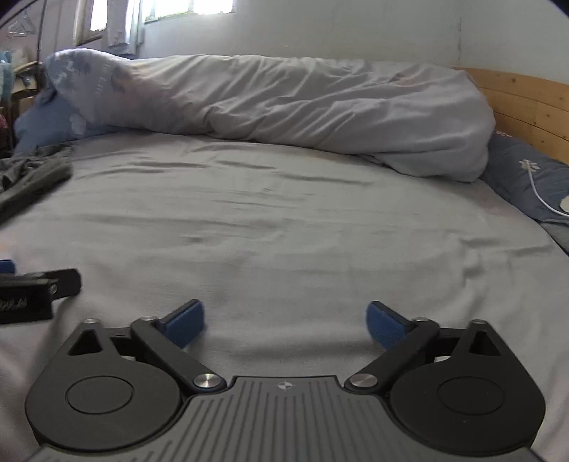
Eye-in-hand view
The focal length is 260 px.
Operator: Who's farther from the camera here, the surface at x=424, y=226 or the surface at x=339, y=345?
Robot: the surface at x=424, y=226
Operator: What distance is the surface at x=437, y=54 from the camera at in centimetres?
Robot: about 92.5 cm
Operator: What is the distance between the camera and the surface at x=275, y=39 in centimetres?
Robot: about 94.0 cm
Operator: what is distance of the surface at x=442, y=352 to the camera
In centimetres, please.
Robot: about 7.6 cm
